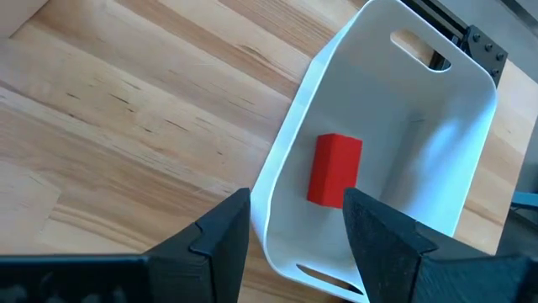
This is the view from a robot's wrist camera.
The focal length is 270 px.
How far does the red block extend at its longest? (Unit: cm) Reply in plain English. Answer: Probably 6.0 cm.
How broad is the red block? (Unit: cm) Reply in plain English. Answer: I'd estimate 3.9 cm.
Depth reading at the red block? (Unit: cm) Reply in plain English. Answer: It's 22.9 cm away.
